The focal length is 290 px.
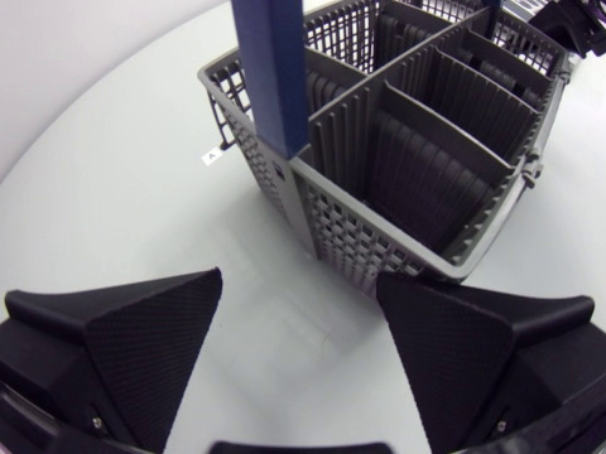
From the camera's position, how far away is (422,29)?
15.6 cm

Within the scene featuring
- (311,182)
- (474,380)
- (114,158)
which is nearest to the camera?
(474,380)

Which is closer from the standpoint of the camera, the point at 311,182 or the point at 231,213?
the point at 311,182

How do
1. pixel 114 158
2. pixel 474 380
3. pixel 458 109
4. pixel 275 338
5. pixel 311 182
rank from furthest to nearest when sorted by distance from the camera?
pixel 114 158 → pixel 275 338 → pixel 458 109 → pixel 311 182 → pixel 474 380

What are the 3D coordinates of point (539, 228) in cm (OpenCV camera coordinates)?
(20.2, 0.6, 18.3)

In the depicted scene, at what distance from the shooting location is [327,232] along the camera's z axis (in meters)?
0.128

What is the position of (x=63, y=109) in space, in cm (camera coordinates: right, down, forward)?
(-46.5, -21.7, 37.3)

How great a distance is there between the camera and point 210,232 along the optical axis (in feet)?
0.726

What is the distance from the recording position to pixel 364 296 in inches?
7.32

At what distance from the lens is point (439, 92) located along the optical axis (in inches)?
5.84

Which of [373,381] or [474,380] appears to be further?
[373,381]

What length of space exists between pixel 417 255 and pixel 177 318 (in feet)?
0.231

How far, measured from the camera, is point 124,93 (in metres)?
0.336

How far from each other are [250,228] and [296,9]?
17.8cm

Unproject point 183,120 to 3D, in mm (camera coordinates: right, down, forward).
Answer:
(-134, -117, 284)

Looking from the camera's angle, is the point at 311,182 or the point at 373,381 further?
the point at 373,381

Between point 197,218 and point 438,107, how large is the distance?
20.1cm

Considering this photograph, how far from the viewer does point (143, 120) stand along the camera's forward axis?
297mm

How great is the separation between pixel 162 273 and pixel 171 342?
6.34 inches

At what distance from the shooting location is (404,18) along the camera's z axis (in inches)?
6.34

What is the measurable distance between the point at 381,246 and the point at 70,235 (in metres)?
0.321

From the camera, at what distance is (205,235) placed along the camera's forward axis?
0.221 meters

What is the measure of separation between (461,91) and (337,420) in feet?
0.714
